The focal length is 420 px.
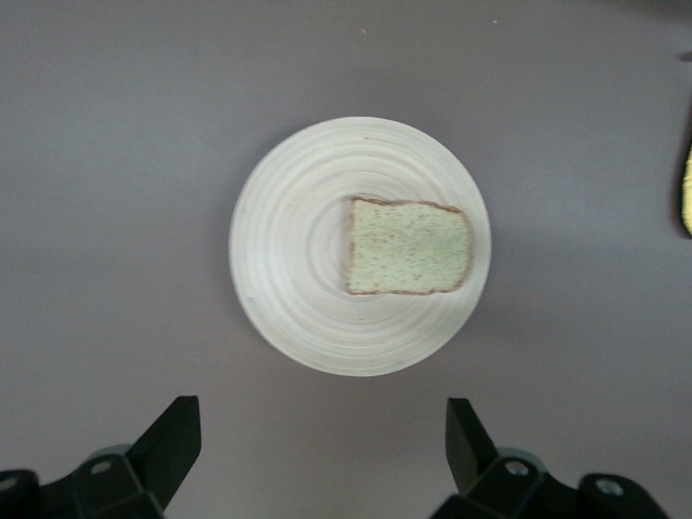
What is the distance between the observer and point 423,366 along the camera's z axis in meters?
0.56

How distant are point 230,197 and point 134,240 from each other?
0.421ft

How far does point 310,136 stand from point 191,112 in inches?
5.83

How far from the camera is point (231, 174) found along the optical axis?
0.50 metres

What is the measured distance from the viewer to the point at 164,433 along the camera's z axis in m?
0.12

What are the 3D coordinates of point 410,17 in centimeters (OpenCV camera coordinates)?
(7.1, -28.8, 48.6)

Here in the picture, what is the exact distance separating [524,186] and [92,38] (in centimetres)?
53.8

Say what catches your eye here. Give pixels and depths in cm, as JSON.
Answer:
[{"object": "plate", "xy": [287, 249], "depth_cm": 50.3}, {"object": "toast", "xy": [411, 247], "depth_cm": 49.2}]

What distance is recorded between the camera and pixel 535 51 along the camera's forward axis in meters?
0.50

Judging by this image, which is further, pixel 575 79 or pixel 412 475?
pixel 412 475

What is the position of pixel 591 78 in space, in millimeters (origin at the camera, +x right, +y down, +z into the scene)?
(298, -228, 510)

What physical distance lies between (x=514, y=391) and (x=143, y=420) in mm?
497

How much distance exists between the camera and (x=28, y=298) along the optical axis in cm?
50.9

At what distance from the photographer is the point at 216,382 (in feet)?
1.78

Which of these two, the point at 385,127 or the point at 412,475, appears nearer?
the point at 385,127

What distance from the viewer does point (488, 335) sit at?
0.56 meters

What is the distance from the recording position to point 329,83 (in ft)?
1.62

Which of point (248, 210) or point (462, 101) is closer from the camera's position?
point (248, 210)
